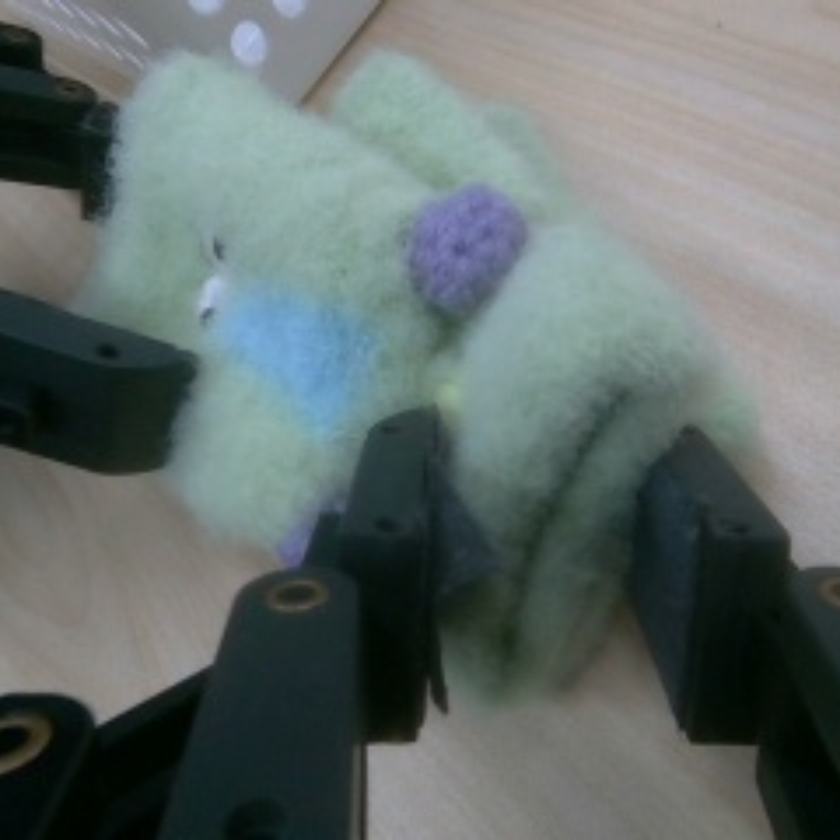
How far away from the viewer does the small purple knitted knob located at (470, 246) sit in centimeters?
8.6 cm
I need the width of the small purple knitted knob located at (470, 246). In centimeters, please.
1.5 cm
